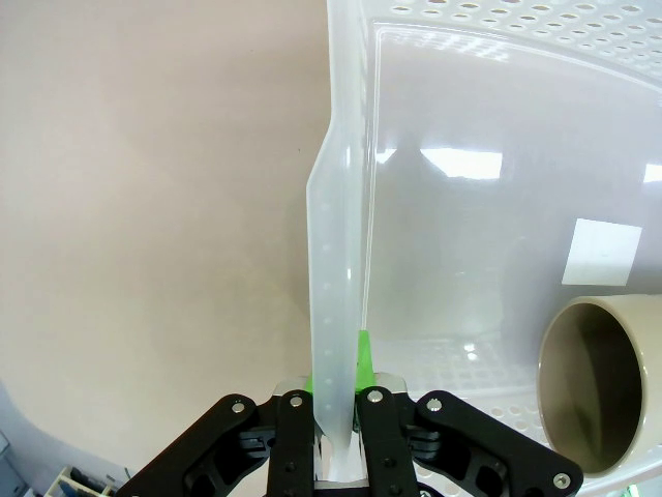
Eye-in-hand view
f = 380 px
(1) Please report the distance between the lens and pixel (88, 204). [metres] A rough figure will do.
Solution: About 0.20 metres from the camera.
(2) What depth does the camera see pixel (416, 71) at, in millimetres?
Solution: 150 millimetres.
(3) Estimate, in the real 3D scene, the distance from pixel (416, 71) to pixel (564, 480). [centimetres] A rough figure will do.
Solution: About 16 centimetres apart.
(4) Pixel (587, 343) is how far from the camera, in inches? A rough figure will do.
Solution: 7 inches.
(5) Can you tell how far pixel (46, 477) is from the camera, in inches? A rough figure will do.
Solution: The depth is 16 inches.
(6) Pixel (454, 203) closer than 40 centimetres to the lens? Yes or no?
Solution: Yes.
